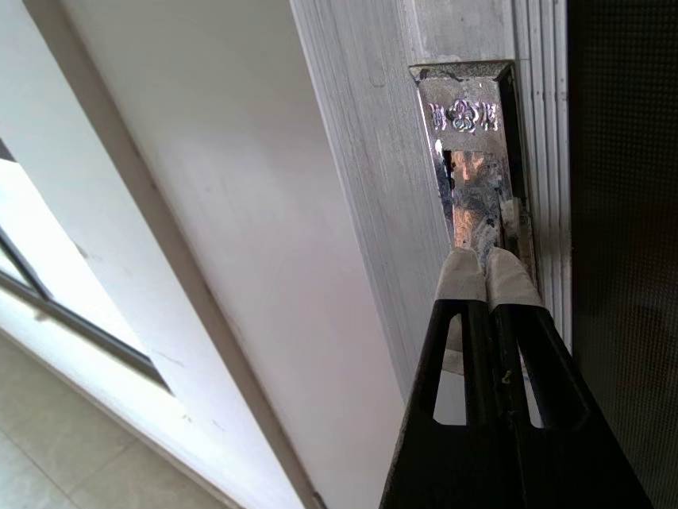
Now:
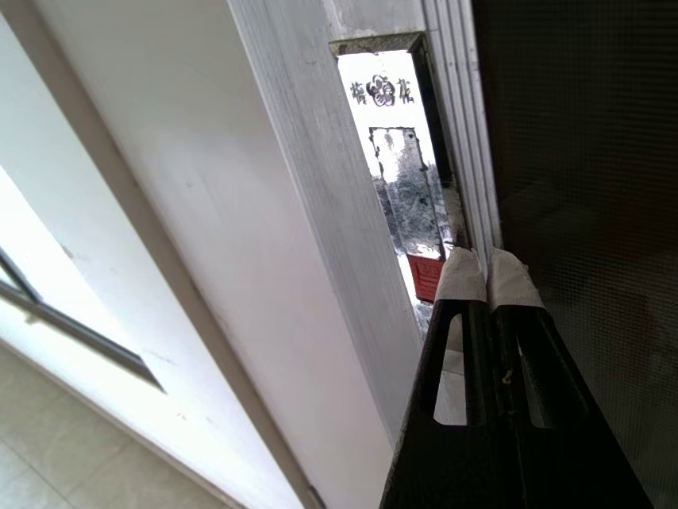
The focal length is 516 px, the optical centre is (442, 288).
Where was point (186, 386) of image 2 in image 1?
[194, 388]
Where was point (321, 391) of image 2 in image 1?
[332, 399]
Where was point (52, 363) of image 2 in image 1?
[60, 360]
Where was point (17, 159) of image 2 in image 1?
[36, 158]
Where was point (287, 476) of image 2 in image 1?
[292, 482]
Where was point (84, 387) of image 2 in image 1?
[90, 386]
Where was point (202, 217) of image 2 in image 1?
[219, 222]
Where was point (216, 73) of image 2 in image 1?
[242, 81]
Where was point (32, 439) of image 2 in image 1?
[37, 436]
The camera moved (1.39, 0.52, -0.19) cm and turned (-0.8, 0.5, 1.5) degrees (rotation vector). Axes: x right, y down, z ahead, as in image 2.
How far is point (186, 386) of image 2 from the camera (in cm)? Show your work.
In image 1: (194, 388)
Lens distortion: small
Without the rotation = (194, 388) rotated by (0.8, -0.5, -1.5) degrees = (192, 387)
Shift in x = 192 - 186 = 6 px, too small to triangulate
Depth ~ 108.8 cm
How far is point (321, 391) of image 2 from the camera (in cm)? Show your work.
In image 1: (332, 399)
Lens distortion: small
Without the rotation = (332, 399) rotated by (0.8, -0.5, -1.5) degrees = (330, 395)
Shift in x = 330 - 321 = 9 px, too small to triangulate
Depth ~ 78.8 cm
